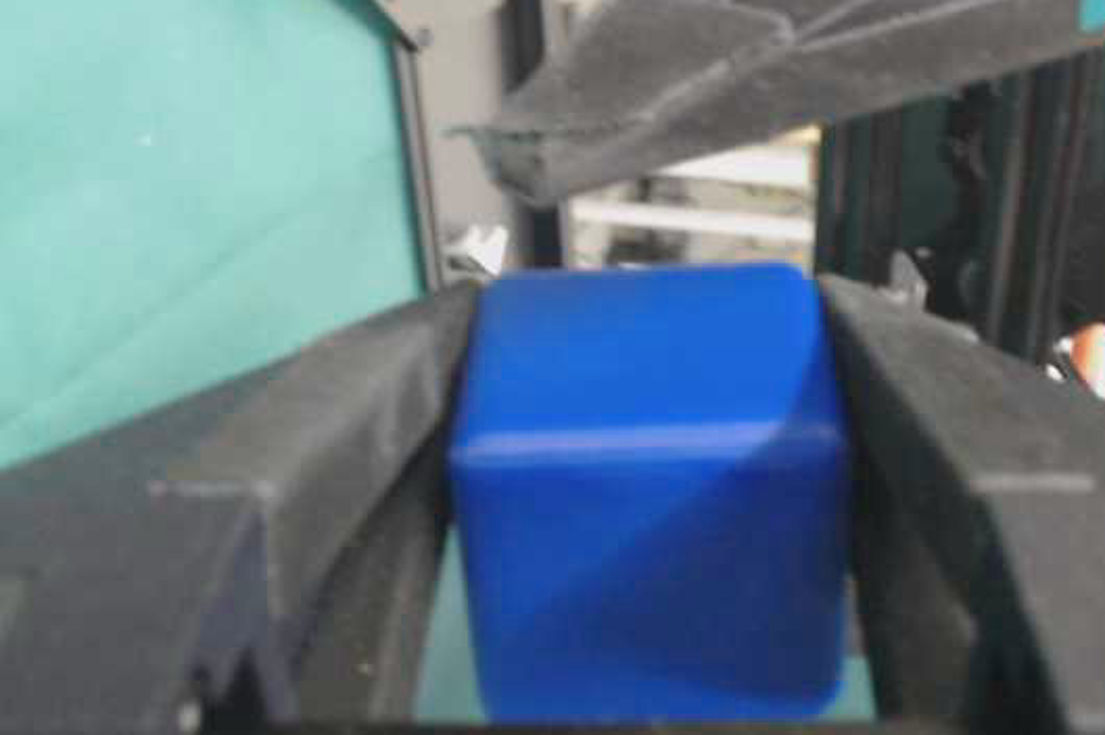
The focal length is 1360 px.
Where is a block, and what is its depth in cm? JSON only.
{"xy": [650, 500], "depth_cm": 12.9}
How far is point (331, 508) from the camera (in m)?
0.101
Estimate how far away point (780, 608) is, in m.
0.133
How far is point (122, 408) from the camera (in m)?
0.479
